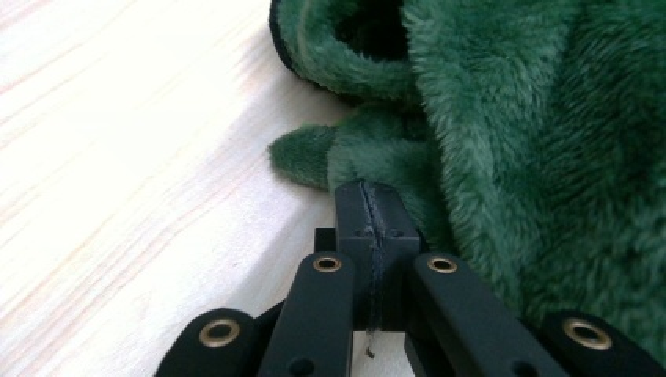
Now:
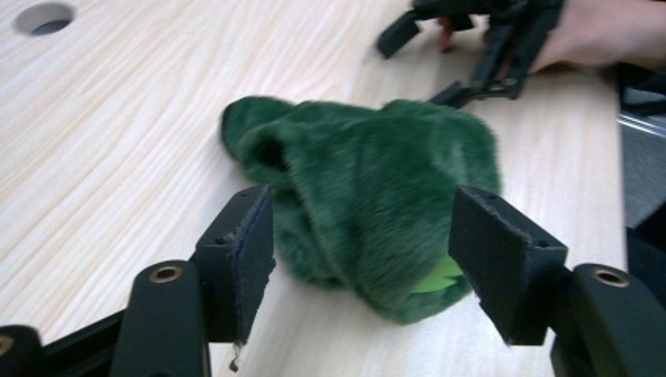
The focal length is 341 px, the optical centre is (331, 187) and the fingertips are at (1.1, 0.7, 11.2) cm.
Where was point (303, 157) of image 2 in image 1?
[443, 19]
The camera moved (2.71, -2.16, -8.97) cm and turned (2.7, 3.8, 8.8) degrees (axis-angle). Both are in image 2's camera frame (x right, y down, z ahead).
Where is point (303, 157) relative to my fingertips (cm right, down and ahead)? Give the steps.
In image 1: (443, 19)
Lens distortion: small
Corrected for the turn = (443, 19) rotated by (-2.7, -3.8, -8.8) degrees = (392, 28)
Parallax in y = 28 - 157 = -129 px
Pixels from centre = 28 - 187 = -159 px
Depth = (focal length × move down - pixels from centre × move ahead) / parallax = (341 × (-2.16) - (-159) × (-8.97)) / (-129) = (-736.56 - 1426.23) / (-129) = -2162.79 / (-129) = 16.8 cm
Right of the camera = (x - centre x) × depth / focal length = (303 - 331) × 16.8 / 341 = -1.4 cm
Down from the camera = (y - centre y) × depth / focal length = (157 - 187) × 16.8 / 341 = -1.5 cm
Offset = (right, down, depth) - fingertips = (-1.4, -1.5, 16.8) - (1.1, 0.7, 11.2) = (-2.5, -2.2, 5.6) cm
Between the fingers? no
